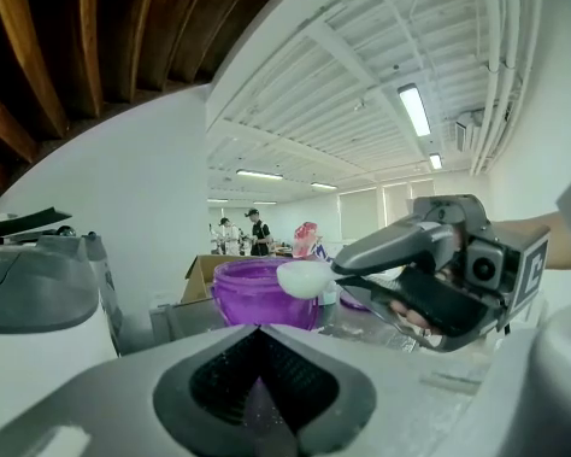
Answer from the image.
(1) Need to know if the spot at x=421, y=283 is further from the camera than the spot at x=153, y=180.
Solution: no
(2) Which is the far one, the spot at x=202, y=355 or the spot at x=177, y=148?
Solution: the spot at x=177, y=148
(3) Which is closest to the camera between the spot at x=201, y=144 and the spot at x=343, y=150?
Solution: the spot at x=201, y=144
